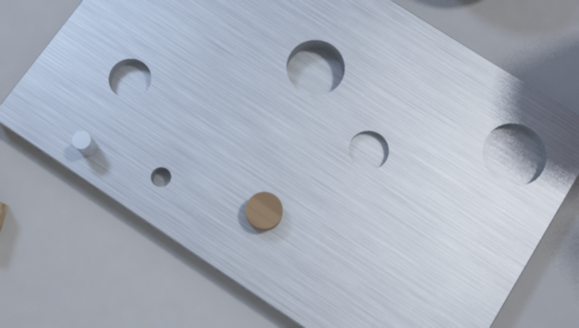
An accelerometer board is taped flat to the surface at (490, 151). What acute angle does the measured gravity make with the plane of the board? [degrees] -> 90
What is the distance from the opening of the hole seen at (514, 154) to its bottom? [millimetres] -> 5
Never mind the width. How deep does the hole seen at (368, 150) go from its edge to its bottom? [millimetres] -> 3
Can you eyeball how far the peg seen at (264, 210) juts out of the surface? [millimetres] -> 6
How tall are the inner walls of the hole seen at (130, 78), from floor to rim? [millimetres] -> 5
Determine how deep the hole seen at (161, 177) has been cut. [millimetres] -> 7
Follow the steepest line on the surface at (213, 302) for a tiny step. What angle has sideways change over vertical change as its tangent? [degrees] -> 90
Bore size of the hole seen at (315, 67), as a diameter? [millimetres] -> 21
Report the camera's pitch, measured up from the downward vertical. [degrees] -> 13
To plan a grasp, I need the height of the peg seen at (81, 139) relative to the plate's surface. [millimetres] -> 11
